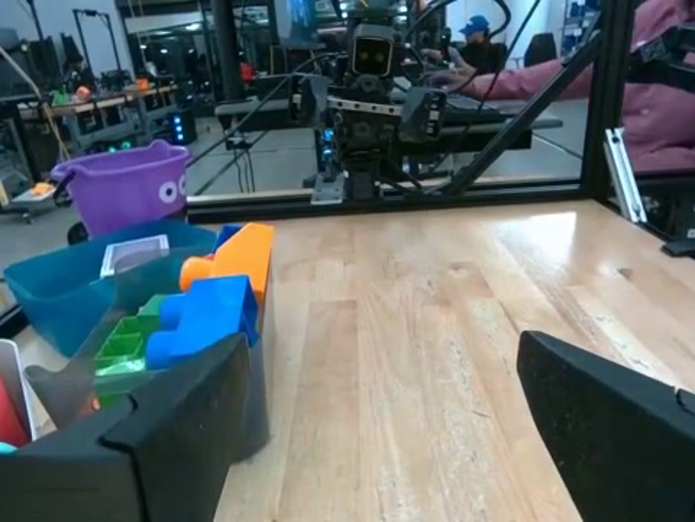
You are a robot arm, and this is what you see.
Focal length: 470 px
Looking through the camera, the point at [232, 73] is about 113.2 cm away.
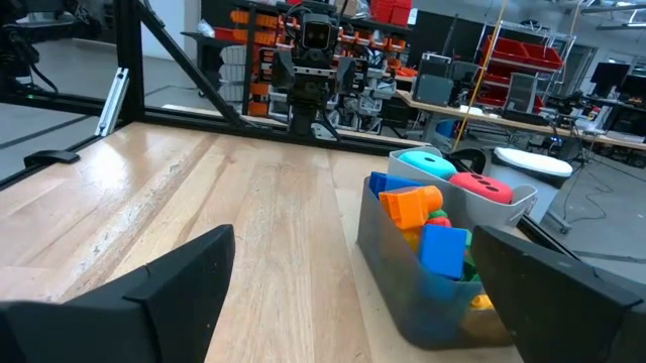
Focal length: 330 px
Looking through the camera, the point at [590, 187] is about 377.6 cm away.
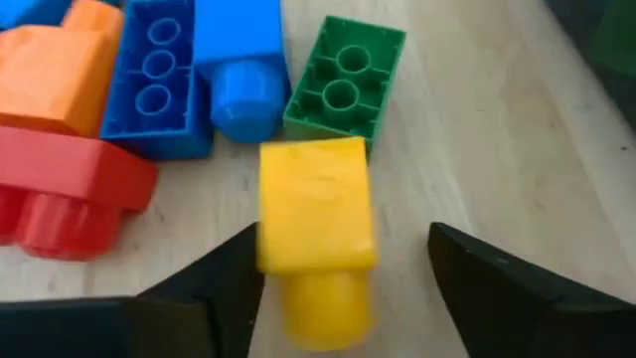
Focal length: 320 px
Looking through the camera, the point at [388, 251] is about 11.2 cm away.
